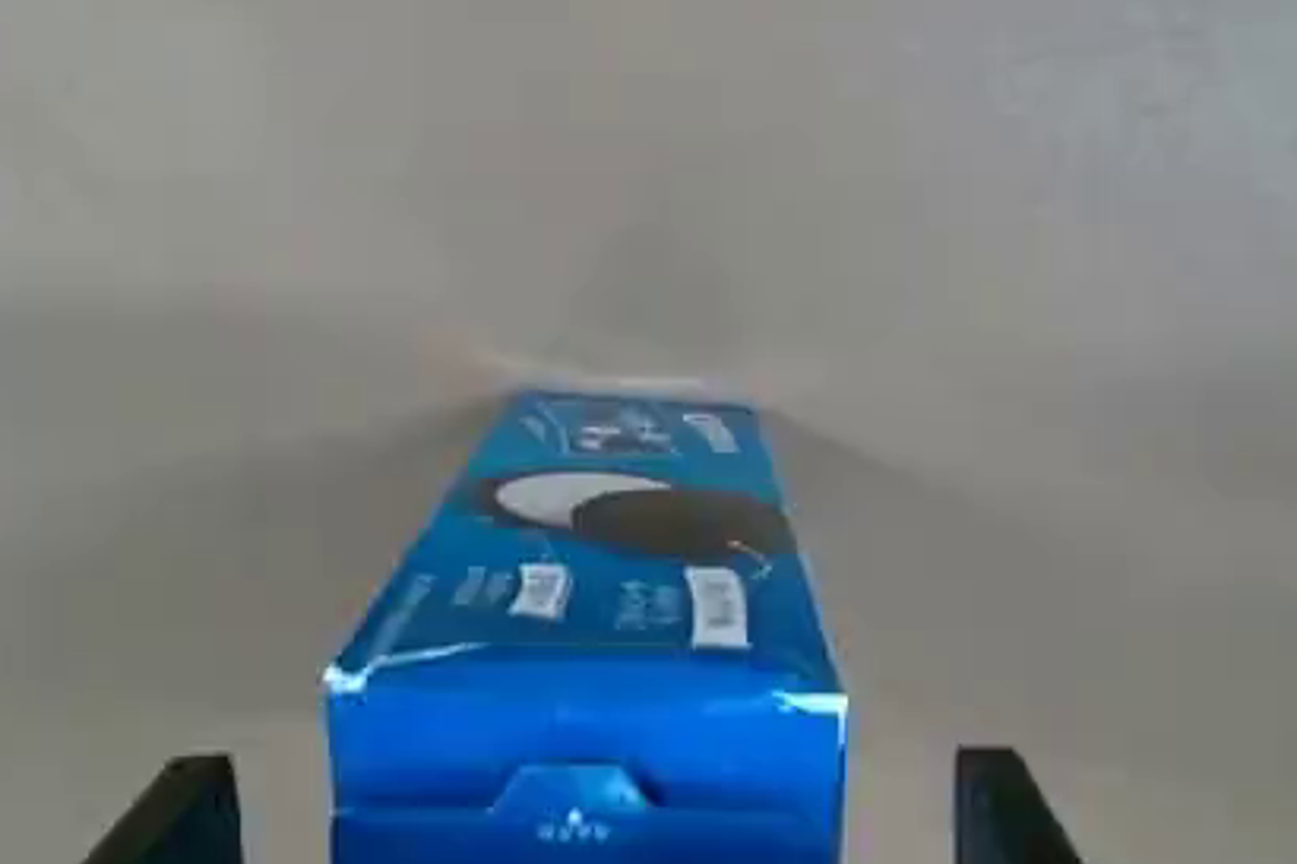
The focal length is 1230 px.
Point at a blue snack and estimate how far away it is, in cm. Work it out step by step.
Location: (586, 805)
Opposite edges: (327, 737), (846, 737)
Apparent size = 846 - 327 = 519 px
Actual size ≈ 6.0 cm
Depth = focal length * actual size / apparent size = 1230 * 6.0 / 519 = 14.2 cm
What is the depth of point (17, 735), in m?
0.320
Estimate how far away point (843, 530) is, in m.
0.315
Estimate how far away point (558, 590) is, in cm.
17.2
